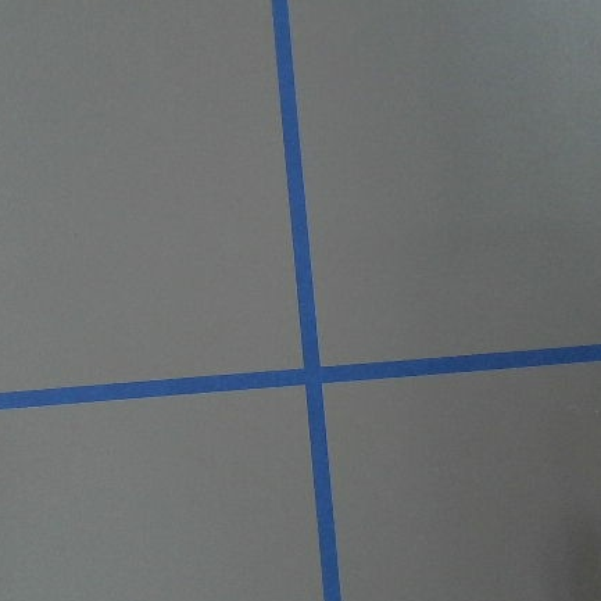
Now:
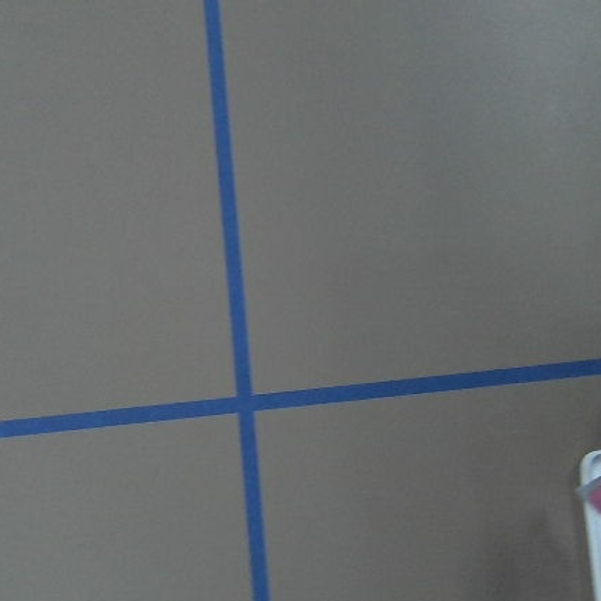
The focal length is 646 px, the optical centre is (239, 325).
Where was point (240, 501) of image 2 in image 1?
[307, 476]
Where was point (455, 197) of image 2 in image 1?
[536, 162]
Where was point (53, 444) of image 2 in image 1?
[116, 414]
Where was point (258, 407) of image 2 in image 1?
[326, 379]
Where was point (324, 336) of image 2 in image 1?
[395, 307]
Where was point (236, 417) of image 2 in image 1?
[303, 389]
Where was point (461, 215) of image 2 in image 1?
[542, 181]
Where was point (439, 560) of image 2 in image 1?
[514, 541]
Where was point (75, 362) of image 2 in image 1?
[139, 331]
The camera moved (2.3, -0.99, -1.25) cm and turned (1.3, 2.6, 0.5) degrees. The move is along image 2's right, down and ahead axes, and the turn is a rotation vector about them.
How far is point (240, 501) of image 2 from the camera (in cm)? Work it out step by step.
In image 1: (307, 476)
Lens distortion: small
Corrected for the turn = (307, 476) rotated by (-1.3, -2.6, -0.5) degrees = (279, 490)
Parallax in x = 279 - 240 = 39 px
Pixels from centre = 279 - 239 = 40 px
Depth = (focal length * move right - pixels from centre * move ahead) / parallax = (646 * 2.3 - 40 * (-1.25)) / 39 = (1485.8 - (-50)) / 39 = 1535.8 / 39 = 39.4 cm
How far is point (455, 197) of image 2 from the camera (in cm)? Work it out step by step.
In image 1: (536, 162)
Lens distortion: small
Corrected for the turn = (536, 162) rotated by (-1.3, -2.6, -0.5) degrees = (498, 178)
Parallax in x = 498 - 455 = 43 px
Pixels from centre = 498 - 239 = 259 px
Depth = (focal length * move right - pixels from centre * move ahead) / parallax = (646 * 2.3 - 259 * (-1.25)) / 43 = (1485.8 - (-323.75)) / 43 = 1809.55 / 43 = 42.1 cm
